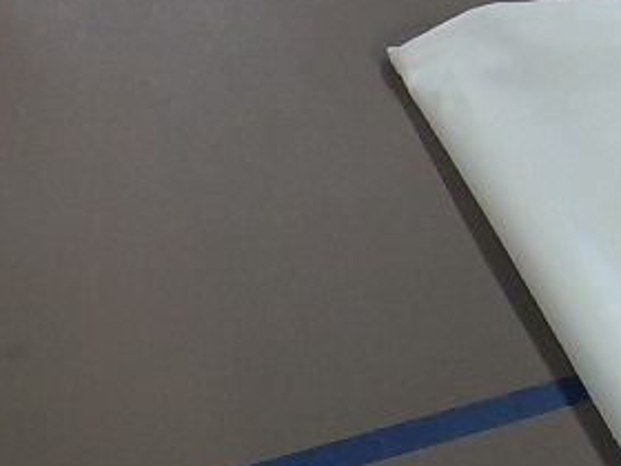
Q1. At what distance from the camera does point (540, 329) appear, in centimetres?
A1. 38.5 cm

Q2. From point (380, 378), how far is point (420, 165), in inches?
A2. 3.5 in

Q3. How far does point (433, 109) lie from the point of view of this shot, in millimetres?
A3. 414 mm

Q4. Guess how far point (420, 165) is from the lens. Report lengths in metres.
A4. 0.402 m

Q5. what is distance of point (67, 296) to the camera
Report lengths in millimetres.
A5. 332 mm

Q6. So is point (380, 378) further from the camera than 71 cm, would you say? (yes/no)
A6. no

